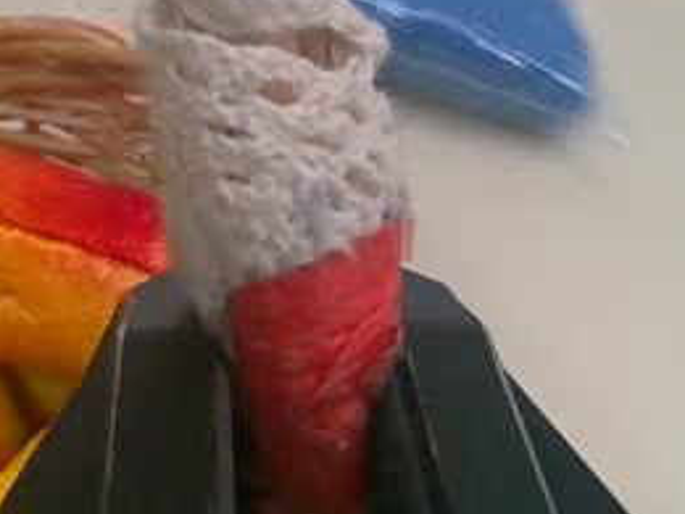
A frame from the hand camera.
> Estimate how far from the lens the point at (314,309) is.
69 millimeters.
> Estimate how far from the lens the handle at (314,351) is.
70 millimeters.
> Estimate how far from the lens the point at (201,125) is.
67 millimeters.
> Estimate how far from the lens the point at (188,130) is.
67 millimeters.
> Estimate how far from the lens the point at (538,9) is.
452 millimeters.
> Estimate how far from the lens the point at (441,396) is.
69 millimeters.
